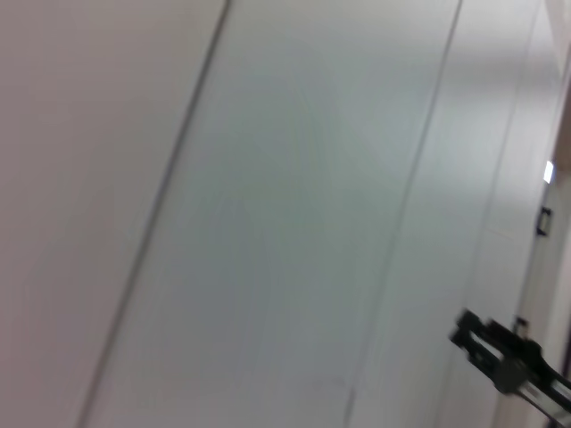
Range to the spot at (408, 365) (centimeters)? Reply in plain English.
Estimated at 71.3 centimetres.

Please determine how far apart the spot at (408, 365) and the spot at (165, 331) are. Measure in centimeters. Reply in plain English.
Roughly 43.7 centimetres in a straight line.

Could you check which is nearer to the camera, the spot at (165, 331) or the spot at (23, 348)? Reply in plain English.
The spot at (23, 348) sits closer.

